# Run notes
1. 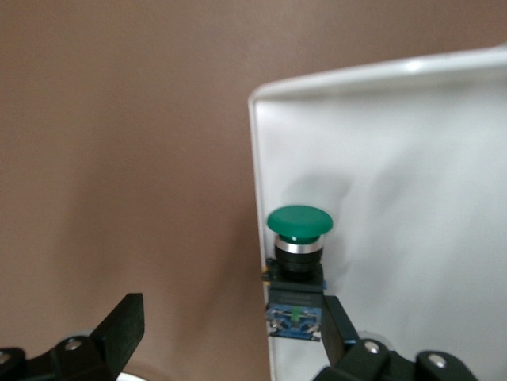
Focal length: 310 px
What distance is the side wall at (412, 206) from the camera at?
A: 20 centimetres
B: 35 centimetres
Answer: A
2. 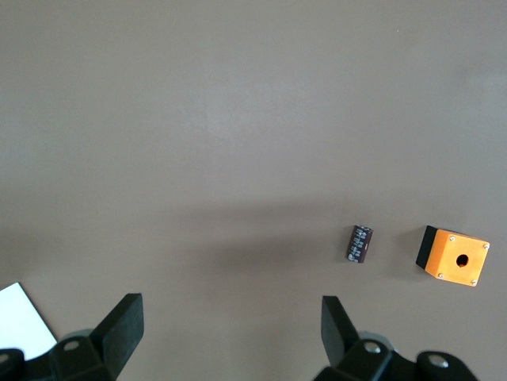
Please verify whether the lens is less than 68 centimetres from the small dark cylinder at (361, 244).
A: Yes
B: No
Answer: A
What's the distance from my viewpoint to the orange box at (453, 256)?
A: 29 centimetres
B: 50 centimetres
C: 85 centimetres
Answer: B
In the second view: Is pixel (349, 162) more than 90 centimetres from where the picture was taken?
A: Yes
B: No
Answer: B
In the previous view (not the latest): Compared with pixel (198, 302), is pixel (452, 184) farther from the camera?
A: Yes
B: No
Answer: B
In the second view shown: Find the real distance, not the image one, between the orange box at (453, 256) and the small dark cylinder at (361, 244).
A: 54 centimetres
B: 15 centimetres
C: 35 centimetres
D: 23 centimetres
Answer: B
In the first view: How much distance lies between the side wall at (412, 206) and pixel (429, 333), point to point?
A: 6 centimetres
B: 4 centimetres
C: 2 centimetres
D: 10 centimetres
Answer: D
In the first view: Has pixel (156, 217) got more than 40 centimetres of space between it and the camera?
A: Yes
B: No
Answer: B
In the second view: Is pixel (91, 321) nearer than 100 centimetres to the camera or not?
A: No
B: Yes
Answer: B
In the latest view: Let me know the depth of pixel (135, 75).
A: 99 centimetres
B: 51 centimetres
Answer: B
